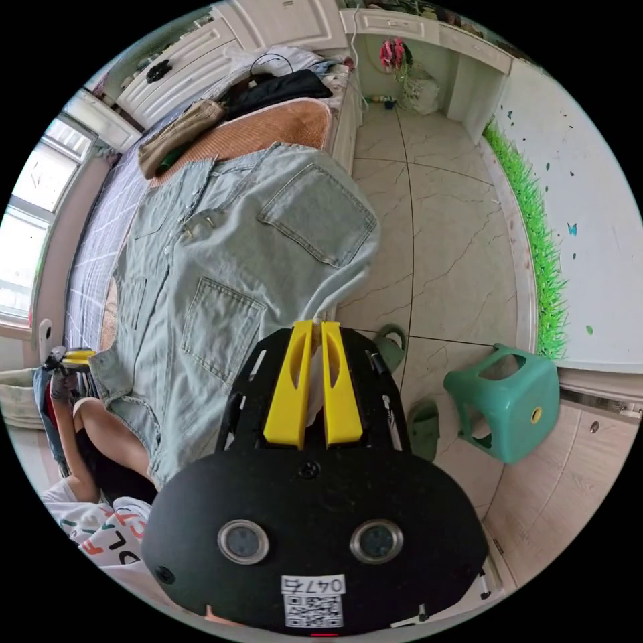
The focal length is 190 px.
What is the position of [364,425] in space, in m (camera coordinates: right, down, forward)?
(0.015, 0.036, 0.062)

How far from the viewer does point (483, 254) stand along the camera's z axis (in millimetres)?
534

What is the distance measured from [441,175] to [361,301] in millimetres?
713

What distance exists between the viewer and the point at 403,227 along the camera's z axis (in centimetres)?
59.6

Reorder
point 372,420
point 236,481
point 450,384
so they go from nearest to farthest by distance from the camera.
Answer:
point 236,481
point 372,420
point 450,384

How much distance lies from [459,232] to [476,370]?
50.6 cm

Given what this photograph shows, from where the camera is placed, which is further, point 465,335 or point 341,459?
point 465,335

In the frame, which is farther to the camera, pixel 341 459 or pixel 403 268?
pixel 403 268

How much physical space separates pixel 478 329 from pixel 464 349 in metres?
0.09

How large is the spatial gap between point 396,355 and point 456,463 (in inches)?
21.66

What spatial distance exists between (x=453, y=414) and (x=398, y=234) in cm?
67.3

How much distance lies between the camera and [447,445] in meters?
0.52

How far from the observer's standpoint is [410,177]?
1.955ft

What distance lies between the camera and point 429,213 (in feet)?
1.90

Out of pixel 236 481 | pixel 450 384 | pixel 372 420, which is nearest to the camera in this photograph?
pixel 236 481

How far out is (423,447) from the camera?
49.1 cm

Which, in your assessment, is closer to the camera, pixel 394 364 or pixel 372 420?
pixel 372 420

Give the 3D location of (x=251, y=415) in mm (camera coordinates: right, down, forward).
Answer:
(-27, 34, 64)

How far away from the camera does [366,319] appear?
0.60m

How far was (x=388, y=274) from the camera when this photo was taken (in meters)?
0.60

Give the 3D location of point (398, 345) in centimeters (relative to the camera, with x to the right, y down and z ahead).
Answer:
(22.4, 5.7, 53.4)

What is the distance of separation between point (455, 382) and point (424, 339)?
17.1cm

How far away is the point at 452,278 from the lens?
55.8 cm
